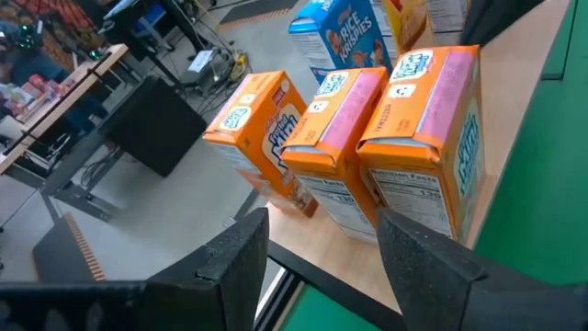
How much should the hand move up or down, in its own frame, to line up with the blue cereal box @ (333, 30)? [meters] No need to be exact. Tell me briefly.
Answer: The gripper should go 0.08 meters up.
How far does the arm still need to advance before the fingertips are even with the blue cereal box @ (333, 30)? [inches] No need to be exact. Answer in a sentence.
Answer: The approach depth from the fingertips to the blue cereal box @ (333, 30) is about 8 inches.
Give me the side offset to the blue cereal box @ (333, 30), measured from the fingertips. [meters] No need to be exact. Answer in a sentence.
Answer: The left/right gap between the gripper fingers and the blue cereal box @ (333, 30) measures 0.02 meters to the right.
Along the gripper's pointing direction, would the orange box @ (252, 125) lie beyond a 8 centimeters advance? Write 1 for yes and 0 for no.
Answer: 1
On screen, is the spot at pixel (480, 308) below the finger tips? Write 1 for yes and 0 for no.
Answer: 1.
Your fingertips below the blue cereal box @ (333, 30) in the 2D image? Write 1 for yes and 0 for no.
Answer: 1.
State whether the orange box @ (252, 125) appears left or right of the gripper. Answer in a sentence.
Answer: To line up with the orange box @ (252, 125), the gripper must shift left.
